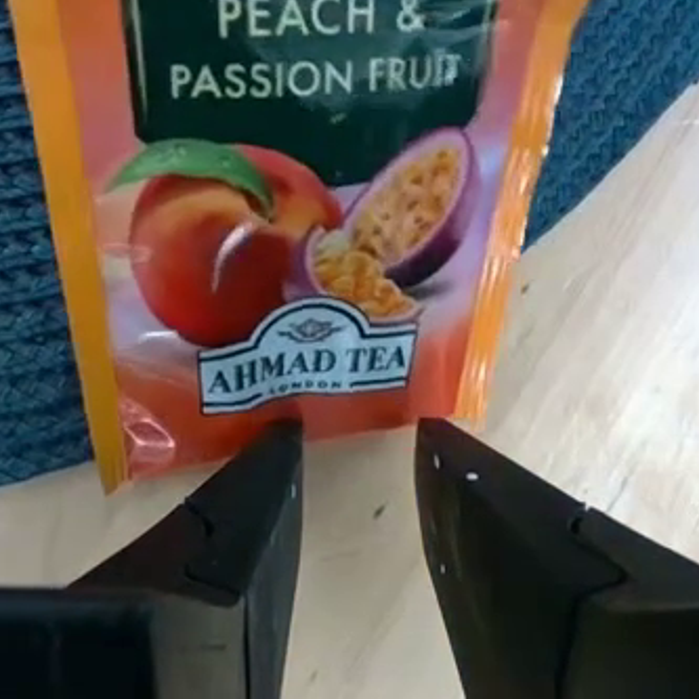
From the hand camera, give the orange packet at <294, 91>'s vertical offset from the gripper centerline. I need it in cm.
Answer: 5.4 up
Find the left/right offset of the orange packet at <294, 91> relative to the tips of the gripper. I need it in cm.
Answer: 0.8 left
